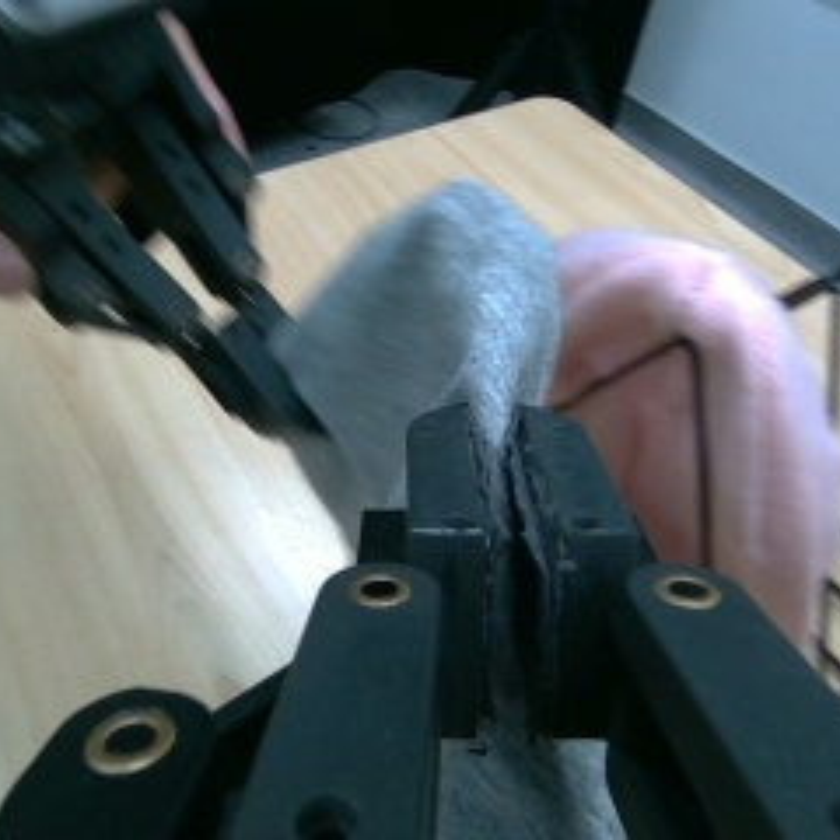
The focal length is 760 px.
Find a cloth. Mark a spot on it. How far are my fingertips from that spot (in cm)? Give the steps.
Where the fingertips would meet: pixel (485, 464), depth ~ 11.2 cm
Cloth: pixel (656, 288), depth ~ 21.7 cm
Ahead = object depth - fingertip depth = 21.7 - 11.2 = 10.5 cm
Right of the fingertips ~ 5.7 cm
Down from the fingertips ~ -4.4 cm
Total distance = sqrt(ahead**2 + right**2 + down**2) = sqrt(10.5**2 + 5.7**2 + (-4.4)**2) = 12.7 cm
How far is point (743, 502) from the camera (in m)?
0.225
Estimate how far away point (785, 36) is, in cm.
140.6
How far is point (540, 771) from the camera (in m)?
0.095
